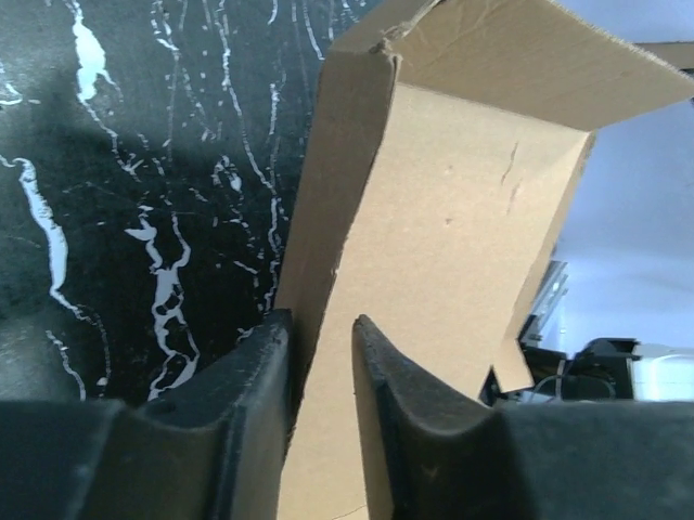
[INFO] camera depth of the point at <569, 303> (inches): 35.2
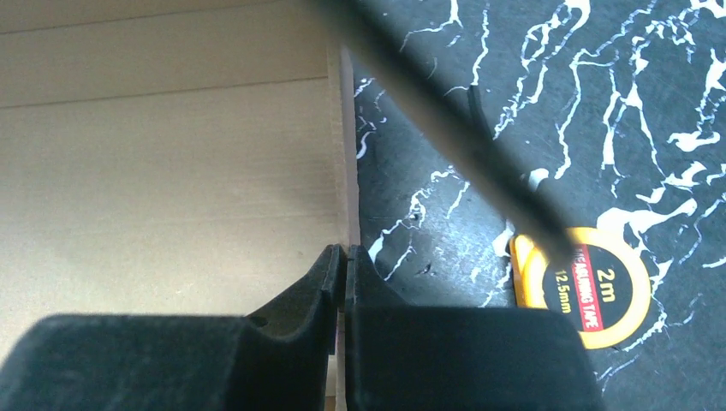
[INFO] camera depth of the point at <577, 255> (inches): 6.8
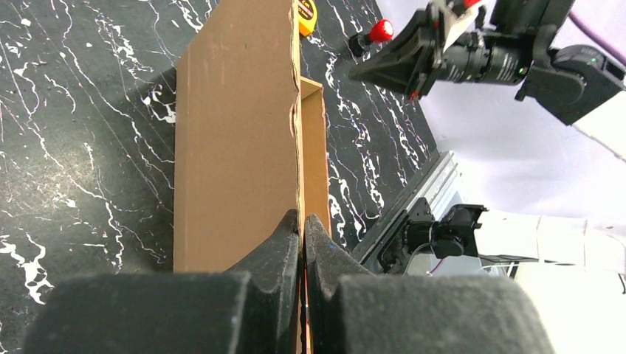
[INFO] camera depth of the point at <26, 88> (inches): 11.3
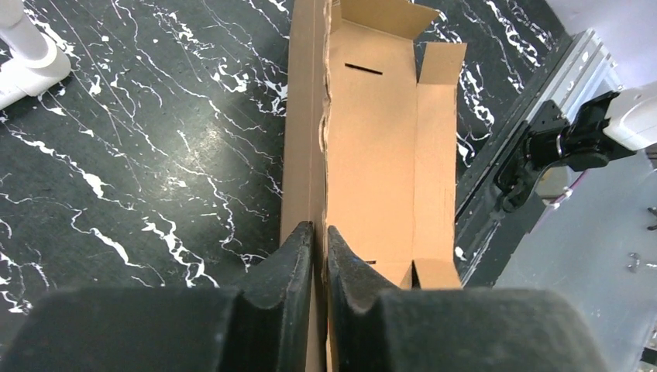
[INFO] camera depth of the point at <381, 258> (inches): 17.2
